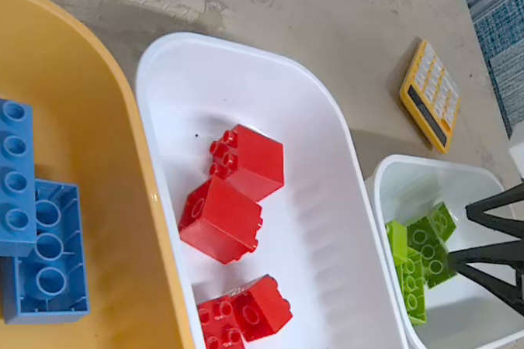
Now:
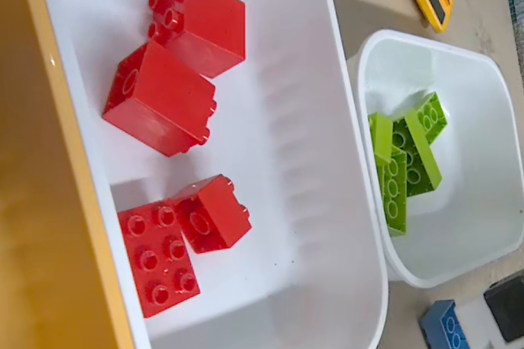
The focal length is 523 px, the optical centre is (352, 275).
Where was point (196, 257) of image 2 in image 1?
[247, 343]
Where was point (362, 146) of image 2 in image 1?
[381, 248]
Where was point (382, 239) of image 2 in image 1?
[403, 324]
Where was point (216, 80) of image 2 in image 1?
[262, 202]
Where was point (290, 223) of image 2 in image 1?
[324, 315]
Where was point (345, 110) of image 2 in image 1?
[365, 219]
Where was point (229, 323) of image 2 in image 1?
out of view
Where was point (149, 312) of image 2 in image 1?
out of view
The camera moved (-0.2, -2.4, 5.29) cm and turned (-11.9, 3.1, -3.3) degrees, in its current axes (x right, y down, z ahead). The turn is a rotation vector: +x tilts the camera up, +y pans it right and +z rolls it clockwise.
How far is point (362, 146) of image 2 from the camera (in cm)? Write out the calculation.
In image 1: (381, 248)
Lens distortion: small, but non-square pixels can throw off triangulation
Depth ≈ 30.9 cm
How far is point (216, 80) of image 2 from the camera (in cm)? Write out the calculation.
In image 1: (262, 202)
Lens distortion: small, but non-square pixels can throw off triangulation
Depth ≈ 31.2 cm
